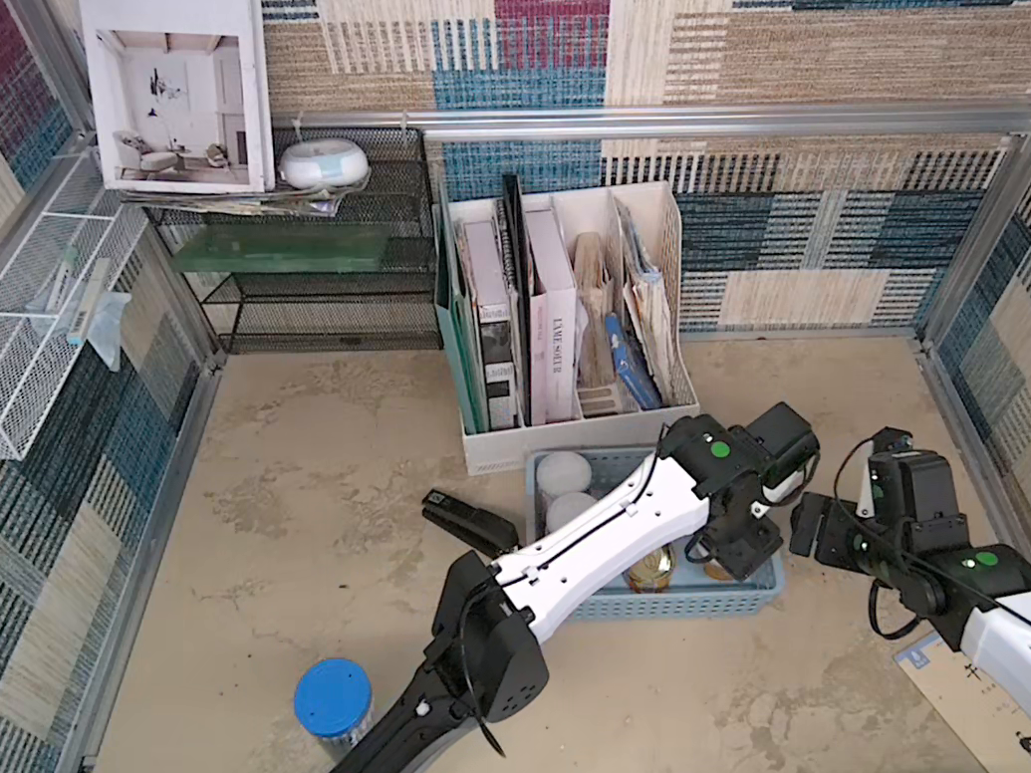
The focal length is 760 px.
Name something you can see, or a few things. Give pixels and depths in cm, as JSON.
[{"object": "pink book", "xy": [551, 265], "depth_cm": 96.4}, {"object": "green cutting mat", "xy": [220, 248], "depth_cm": 99.4}, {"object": "black wire shelf rack", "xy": [355, 279], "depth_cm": 118.0}, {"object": "green folder", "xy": [460, 321], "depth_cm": 86.7}, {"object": "black stapler", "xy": [483, 529], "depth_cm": 96.1}, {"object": "white round device", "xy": [307, 162], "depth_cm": 89.6}]
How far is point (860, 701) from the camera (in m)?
0.87
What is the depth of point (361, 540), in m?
1.01
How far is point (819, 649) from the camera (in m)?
0.91
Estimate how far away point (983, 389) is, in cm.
114.3
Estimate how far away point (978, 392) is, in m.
1.16
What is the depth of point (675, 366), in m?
1.08
